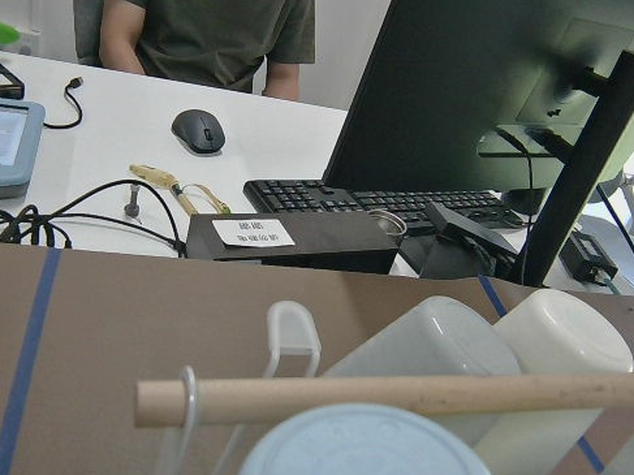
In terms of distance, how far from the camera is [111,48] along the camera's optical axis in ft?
4.187

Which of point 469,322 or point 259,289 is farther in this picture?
point 259,289

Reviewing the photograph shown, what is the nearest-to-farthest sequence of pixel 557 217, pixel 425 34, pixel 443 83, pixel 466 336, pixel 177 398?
pixel 177 398
pixel 466 336
pixel 425 34
pixel 443 83
pixel 557 217

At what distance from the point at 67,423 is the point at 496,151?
0.534 metres

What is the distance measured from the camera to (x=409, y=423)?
0.161 meters

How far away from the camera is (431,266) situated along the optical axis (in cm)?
73.6

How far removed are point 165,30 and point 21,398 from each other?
110.8cm

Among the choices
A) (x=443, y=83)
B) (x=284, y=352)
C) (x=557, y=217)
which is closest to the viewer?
(x=284, y=352)

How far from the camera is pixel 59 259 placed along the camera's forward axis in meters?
0.469

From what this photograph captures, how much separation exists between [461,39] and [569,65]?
161 millimetres

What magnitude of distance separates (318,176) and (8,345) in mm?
617

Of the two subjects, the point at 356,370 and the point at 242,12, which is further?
the point at 242,12

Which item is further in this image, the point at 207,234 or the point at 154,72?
the point at 154,72

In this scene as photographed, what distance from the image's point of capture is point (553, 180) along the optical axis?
0.794 meters

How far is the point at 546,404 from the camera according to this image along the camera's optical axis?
22.2 cm

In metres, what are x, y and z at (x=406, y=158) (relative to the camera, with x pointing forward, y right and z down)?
(0.641, 0.095, -0.085)

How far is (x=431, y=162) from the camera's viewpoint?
65.8 cm

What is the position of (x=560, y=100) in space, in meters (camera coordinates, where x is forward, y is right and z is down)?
(0.684, 0.275, -0.155)

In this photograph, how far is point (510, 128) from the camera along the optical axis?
680 mm

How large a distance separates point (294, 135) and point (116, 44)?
1.676 feet

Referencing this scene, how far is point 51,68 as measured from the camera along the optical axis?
101.1 centimetres

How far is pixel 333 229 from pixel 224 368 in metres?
0.301

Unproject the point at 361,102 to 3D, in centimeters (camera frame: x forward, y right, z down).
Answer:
(57.1, 4.2, -12.9)
